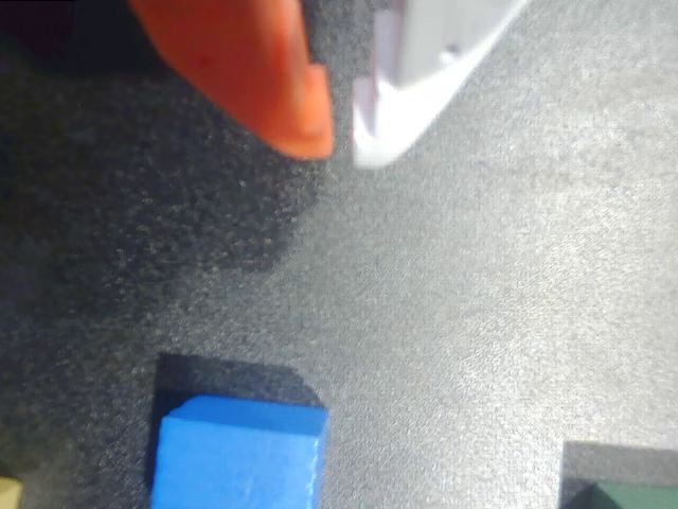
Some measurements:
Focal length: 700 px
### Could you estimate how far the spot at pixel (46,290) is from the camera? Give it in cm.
It's 16.3 centimeters away.

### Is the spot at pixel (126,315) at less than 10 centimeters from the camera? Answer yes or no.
no

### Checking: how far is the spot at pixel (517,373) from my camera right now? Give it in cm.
It's 15.6 centimeters away.

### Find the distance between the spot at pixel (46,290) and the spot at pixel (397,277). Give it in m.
My estimate is 0.084 meters.

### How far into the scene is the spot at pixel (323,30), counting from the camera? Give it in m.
Close to 0.159 meters.

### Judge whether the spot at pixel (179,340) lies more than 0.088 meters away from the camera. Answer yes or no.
yes

